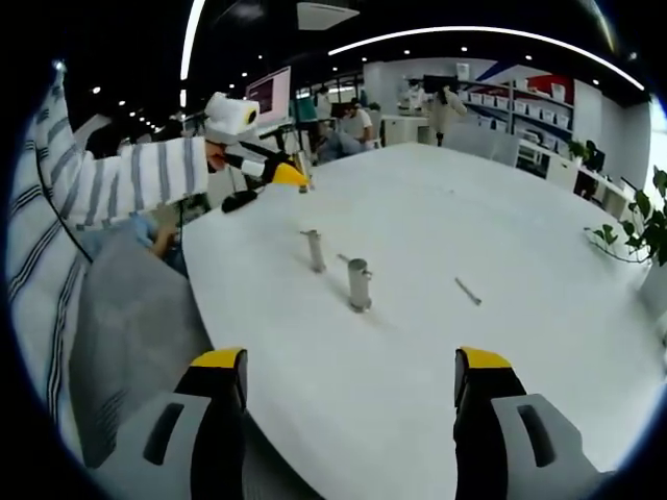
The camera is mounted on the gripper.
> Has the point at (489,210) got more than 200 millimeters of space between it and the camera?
yes
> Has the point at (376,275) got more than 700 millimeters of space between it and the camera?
no
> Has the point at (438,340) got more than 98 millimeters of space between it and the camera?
yes
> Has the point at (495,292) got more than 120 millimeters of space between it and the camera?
yes
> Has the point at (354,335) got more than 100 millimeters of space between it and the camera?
yes
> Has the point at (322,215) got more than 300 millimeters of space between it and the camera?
yes
